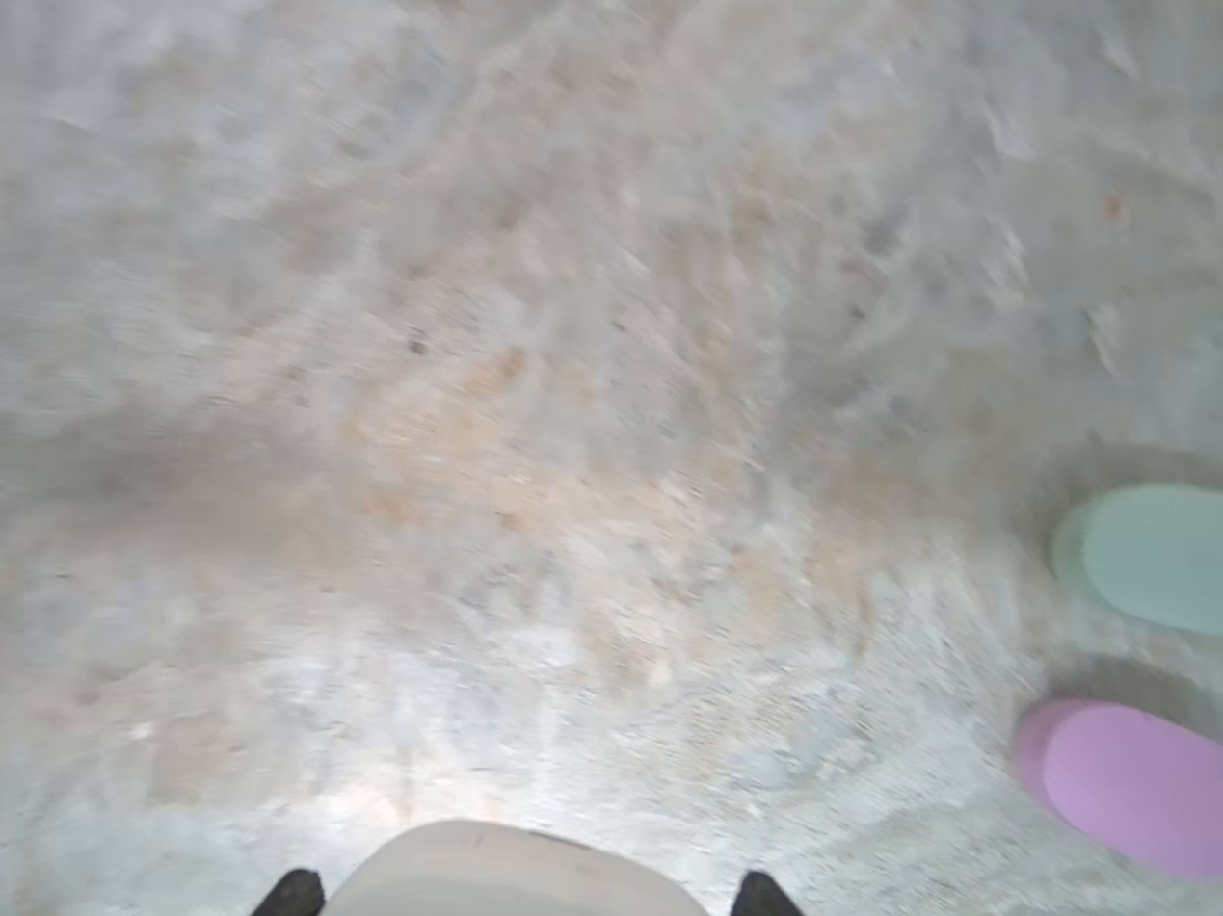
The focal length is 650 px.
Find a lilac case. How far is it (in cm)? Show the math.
Position in the image: (1143, 789)
Edge pixels: (1111, 848), (1169, 720)
Apparent span = sqrt((1169 - 1111)^2 + (848 - 720)^2) = 141 px
Actual span: about 4.1 cm
Depth = focal length * actual span / apparent span = 650 * 4.1 / 141 = 18.9 cm
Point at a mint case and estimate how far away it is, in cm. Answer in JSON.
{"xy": [1190, 558], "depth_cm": 20.1}
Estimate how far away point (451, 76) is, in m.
0.298
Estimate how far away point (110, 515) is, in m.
0.333
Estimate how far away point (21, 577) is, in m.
0.345
